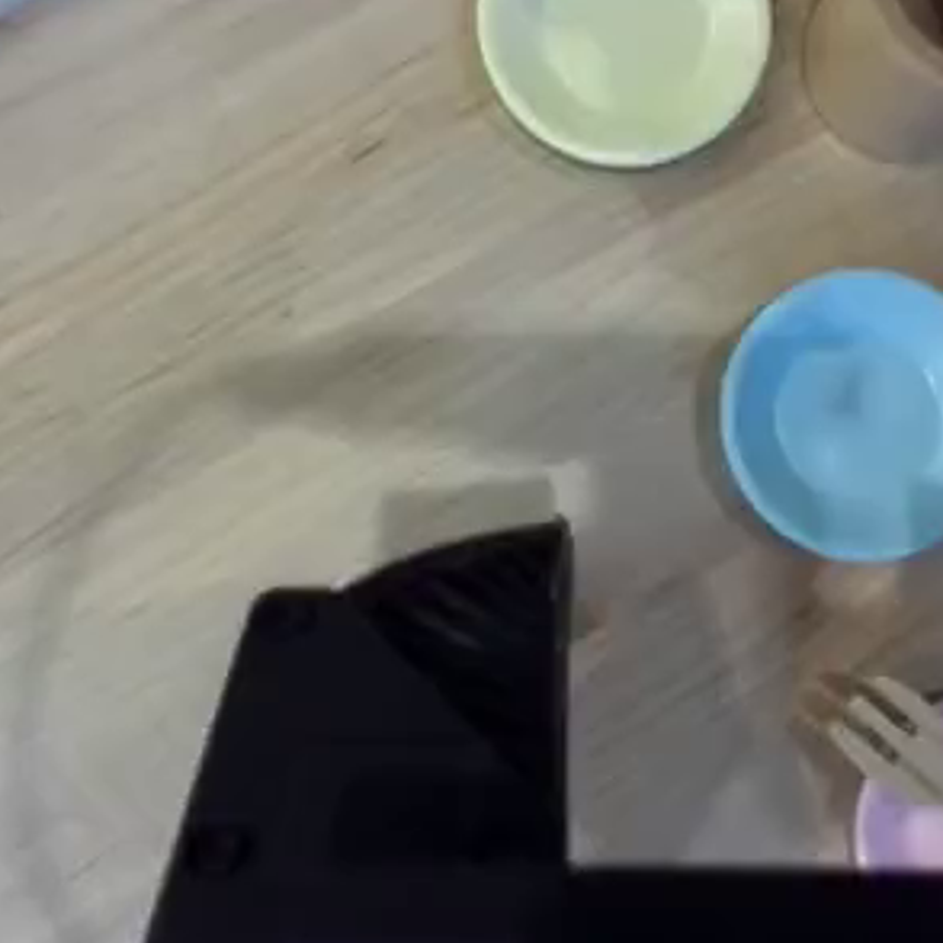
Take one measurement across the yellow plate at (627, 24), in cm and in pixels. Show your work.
Real size ~ 8.2 cm
Opposite edges: (473, 25), (771, 25)
Apparent size = 771 - 473 = 298 px
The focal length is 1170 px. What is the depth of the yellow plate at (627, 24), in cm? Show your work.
Depth = focal length * real size / apparent size = 1170 * 8.2 / 298 = 32.2 cm
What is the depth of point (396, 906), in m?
0.10
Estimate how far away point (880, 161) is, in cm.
33.3
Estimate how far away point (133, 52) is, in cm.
32.3
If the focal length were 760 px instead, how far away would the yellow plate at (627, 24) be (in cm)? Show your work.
Depth = focal length * real size / apparent size = 760 * 8.2 / 298 = 20.9 cm
